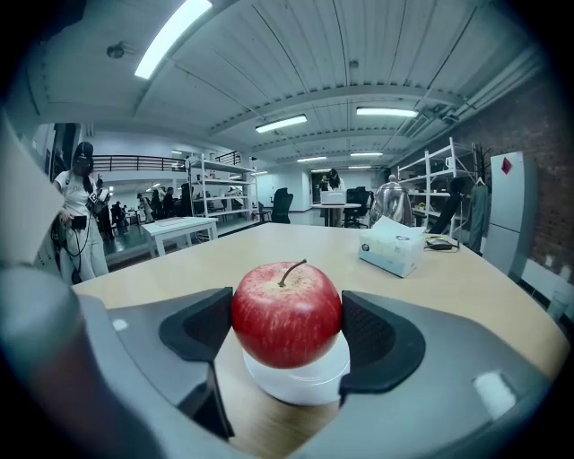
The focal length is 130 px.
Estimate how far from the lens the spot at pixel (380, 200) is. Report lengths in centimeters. around 40.7 cm
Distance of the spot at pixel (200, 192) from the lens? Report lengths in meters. around 3.074 m
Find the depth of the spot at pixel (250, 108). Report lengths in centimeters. around 216.0 cm
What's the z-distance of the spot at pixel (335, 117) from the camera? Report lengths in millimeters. around 2713 mm
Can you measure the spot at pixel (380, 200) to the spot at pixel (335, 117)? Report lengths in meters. around 3.533 m
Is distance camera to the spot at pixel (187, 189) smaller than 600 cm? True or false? true
